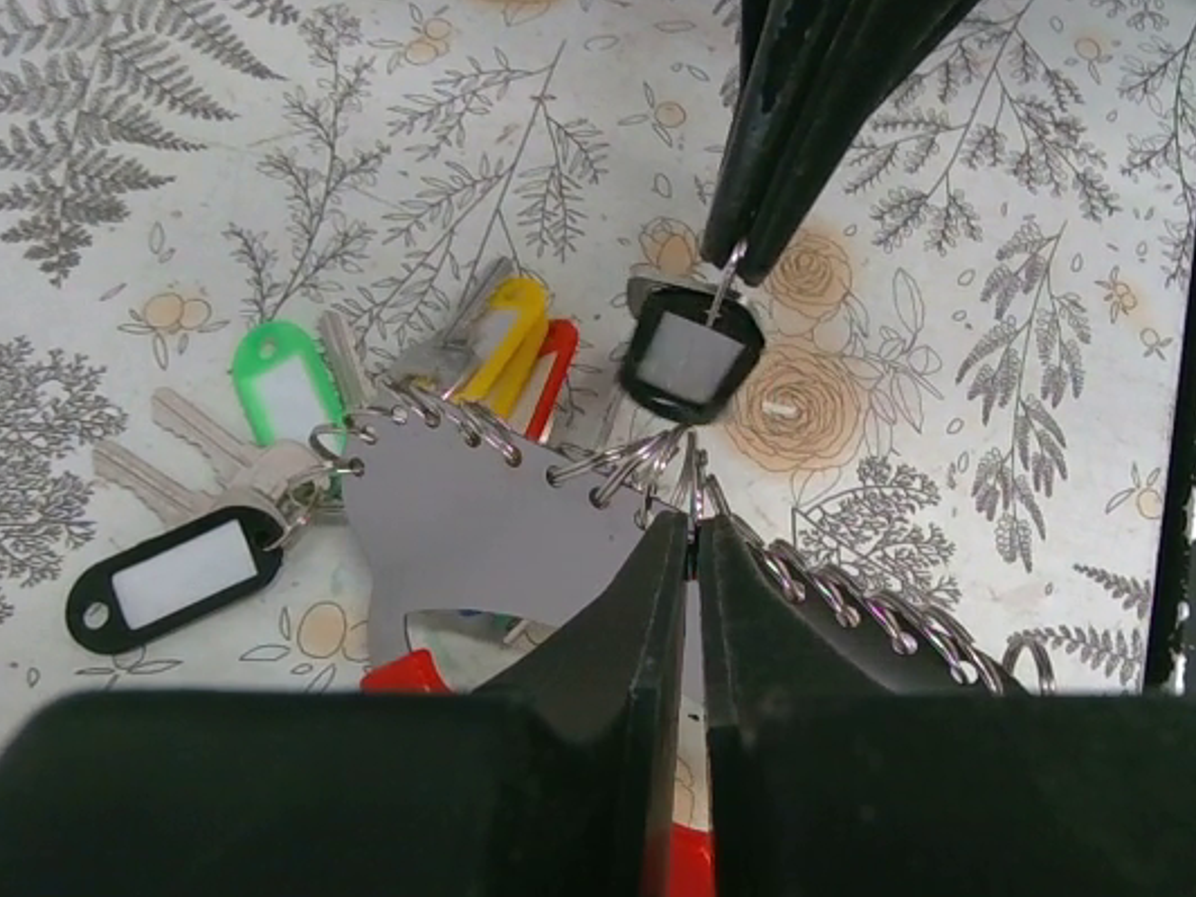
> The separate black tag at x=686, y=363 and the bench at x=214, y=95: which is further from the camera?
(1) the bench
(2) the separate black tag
1
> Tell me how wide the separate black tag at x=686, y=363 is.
0.020 m
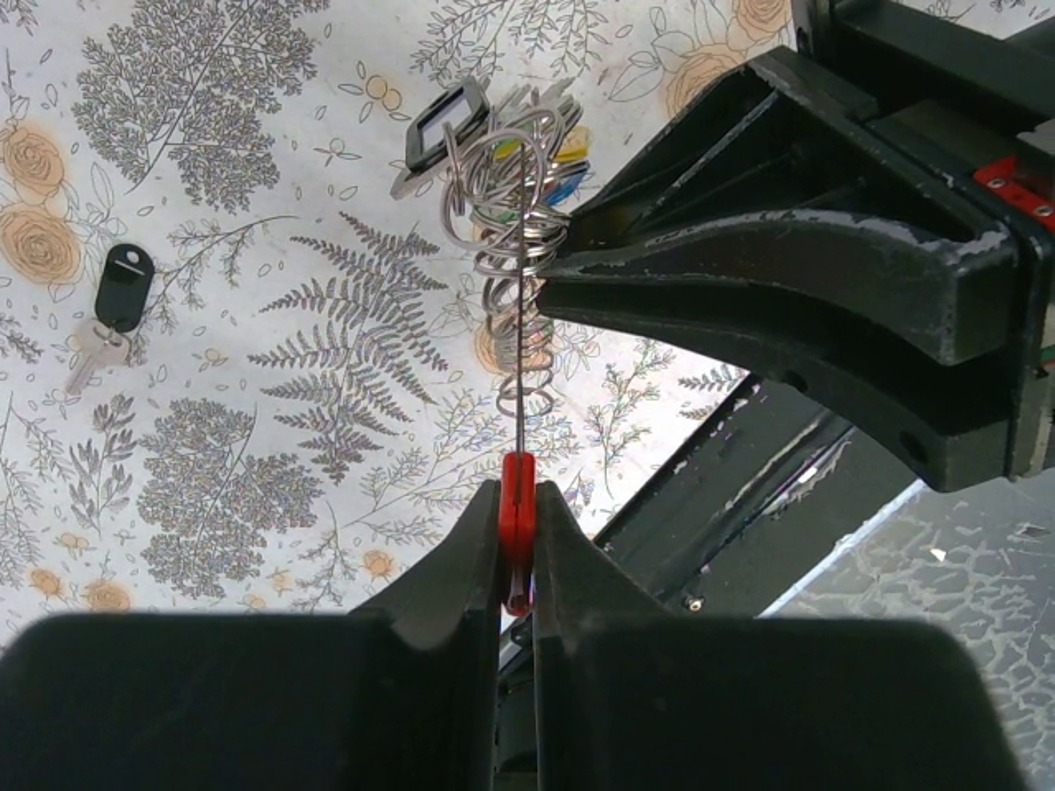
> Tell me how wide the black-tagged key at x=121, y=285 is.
0.022 m
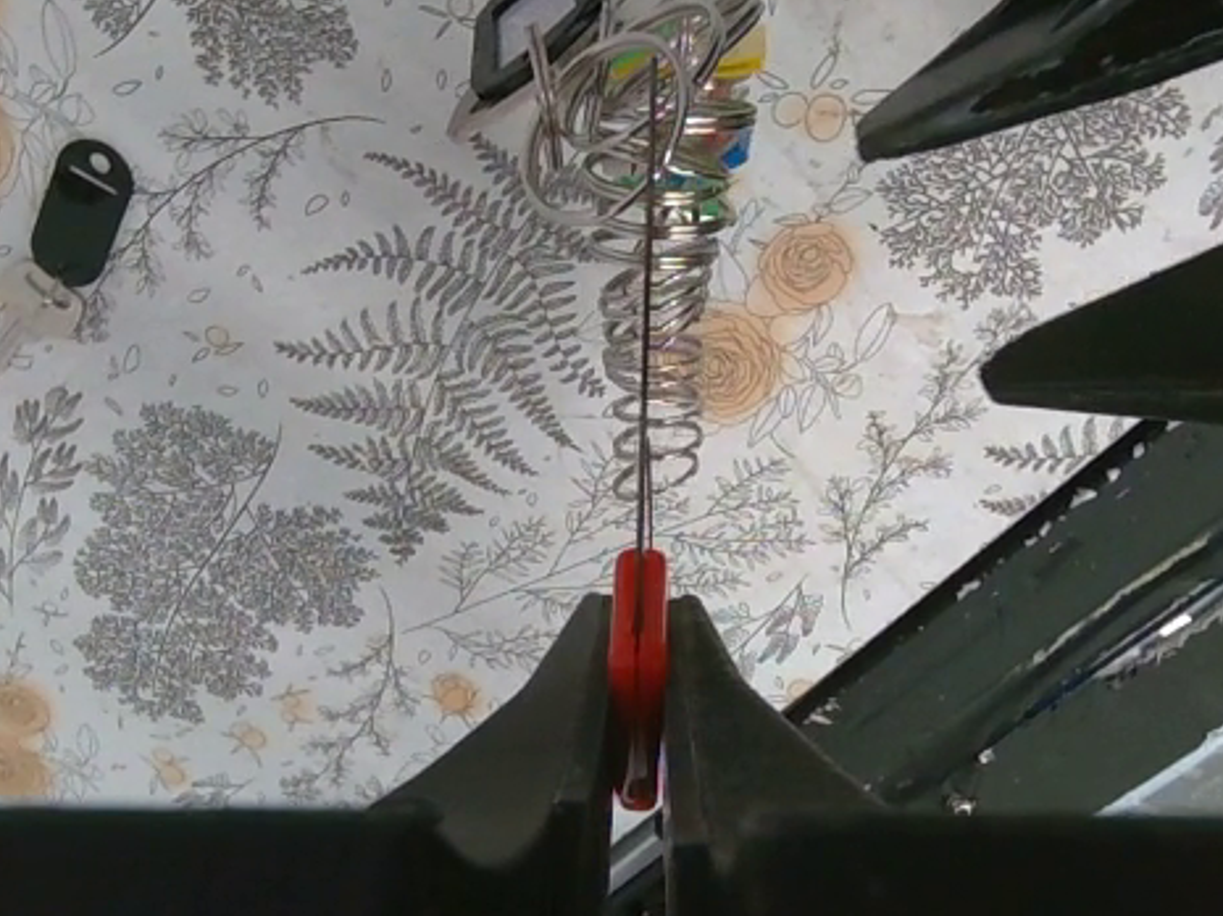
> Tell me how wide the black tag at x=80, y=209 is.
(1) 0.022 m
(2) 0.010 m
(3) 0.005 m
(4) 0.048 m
1
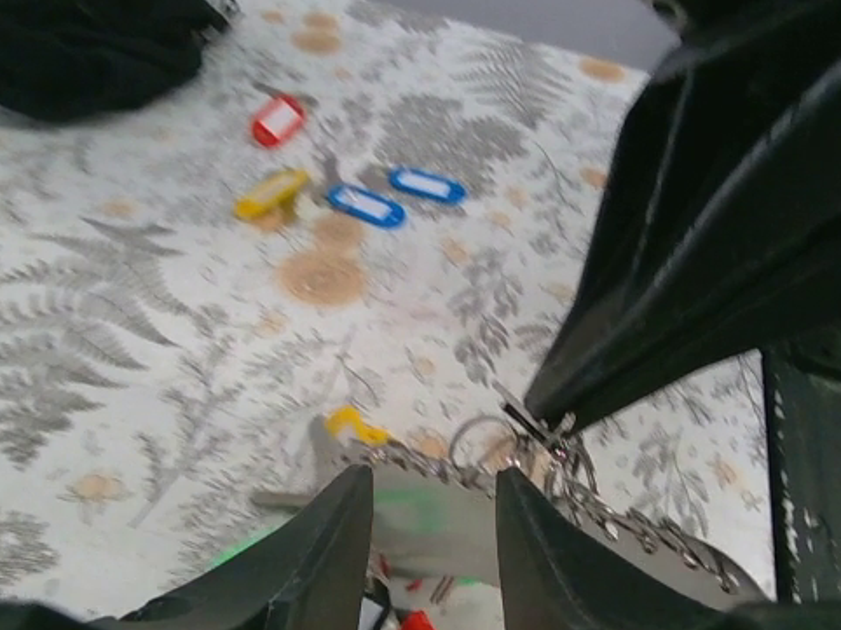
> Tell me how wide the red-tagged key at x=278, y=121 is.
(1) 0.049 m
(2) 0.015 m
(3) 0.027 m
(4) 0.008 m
3
